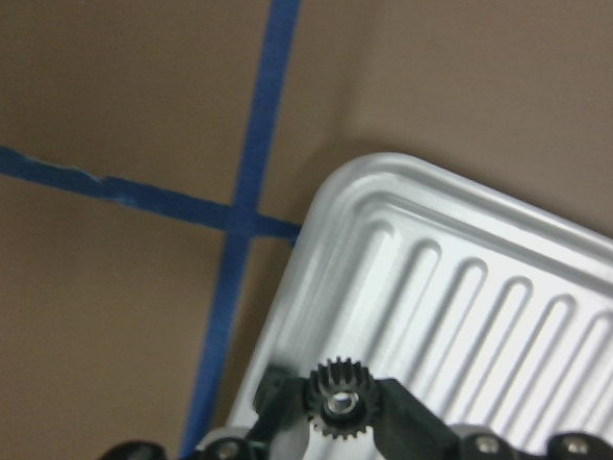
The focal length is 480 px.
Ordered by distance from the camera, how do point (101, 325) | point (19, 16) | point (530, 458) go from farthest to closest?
point (101, 325), point (19, 16), point (530, 458)

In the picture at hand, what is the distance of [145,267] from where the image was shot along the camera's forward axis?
0.19 meters

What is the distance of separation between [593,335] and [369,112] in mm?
129

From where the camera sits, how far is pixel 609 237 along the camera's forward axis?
0.19 metres

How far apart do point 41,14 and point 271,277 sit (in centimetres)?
12.3

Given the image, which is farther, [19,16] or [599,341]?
[599,341]

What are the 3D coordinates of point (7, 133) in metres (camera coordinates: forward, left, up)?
(0.174, 0.108, 0.035)

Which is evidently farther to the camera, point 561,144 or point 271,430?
point 561,144

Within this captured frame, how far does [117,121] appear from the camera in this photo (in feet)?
0.57

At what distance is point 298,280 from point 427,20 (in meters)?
0.10

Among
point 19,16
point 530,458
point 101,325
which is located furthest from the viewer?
point 101,325

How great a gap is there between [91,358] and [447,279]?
5.75 inches

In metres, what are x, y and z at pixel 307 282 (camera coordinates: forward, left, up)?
(0.186, 0.000, -0.020)

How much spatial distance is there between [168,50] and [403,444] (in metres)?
0.14

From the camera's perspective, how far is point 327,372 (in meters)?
0.15

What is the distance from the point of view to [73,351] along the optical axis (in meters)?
0.19

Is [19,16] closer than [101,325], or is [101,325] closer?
[19,16]

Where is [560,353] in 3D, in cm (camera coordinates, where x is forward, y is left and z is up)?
(19.9, -10.4, -5.1)

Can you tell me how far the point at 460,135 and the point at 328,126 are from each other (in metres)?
0.05

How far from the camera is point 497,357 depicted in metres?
0.20

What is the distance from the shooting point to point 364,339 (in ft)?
0.64

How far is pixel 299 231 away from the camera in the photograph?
0.18 meters

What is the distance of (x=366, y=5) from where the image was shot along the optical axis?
0.17 metres
